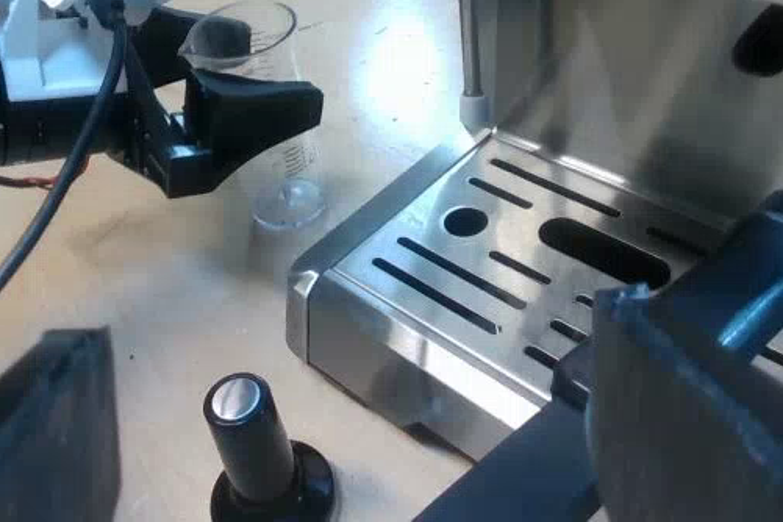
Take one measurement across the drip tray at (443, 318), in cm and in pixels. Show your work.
Physical size ≈ 13.8 cm
Opposite edges: (354, 394), (589, 177)
Size in pixels = √((589 − 354)² + (394 − 177)²) = 320 px
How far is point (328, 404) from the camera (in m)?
0.416
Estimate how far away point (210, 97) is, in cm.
41.0
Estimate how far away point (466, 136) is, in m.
0.460
